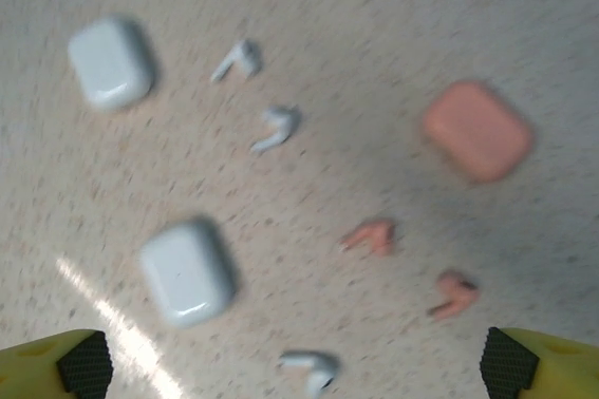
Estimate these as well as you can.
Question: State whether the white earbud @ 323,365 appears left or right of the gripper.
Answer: Right

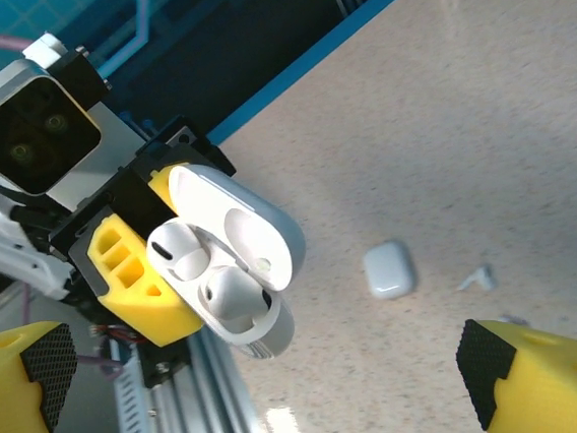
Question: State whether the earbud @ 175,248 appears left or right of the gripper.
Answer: Left

